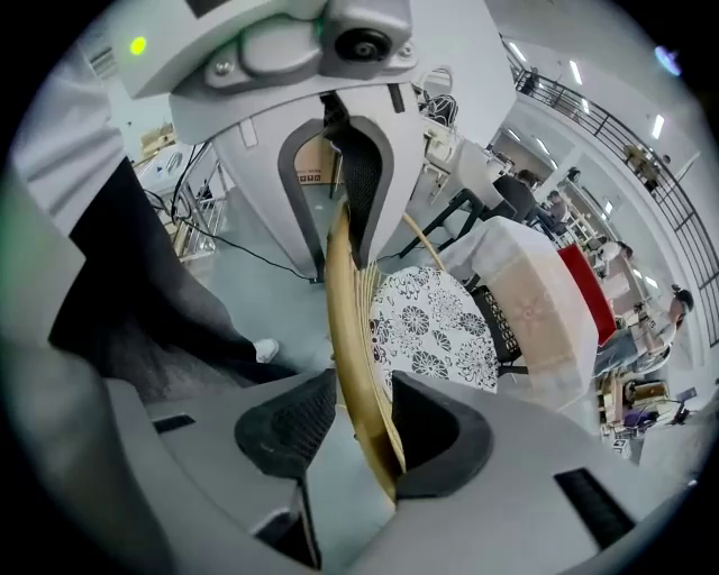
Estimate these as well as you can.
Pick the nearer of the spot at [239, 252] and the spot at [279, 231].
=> spot at [279, 231]
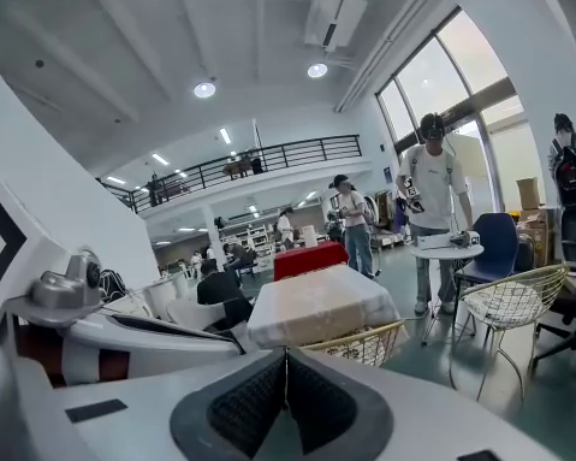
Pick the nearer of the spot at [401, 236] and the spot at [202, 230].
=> spot at [401, 236]
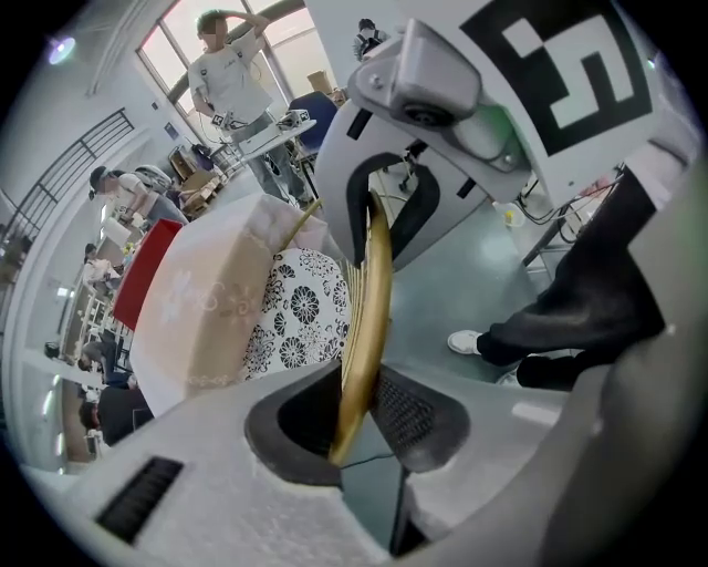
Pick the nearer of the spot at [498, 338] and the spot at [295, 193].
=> spot at [498, 338]
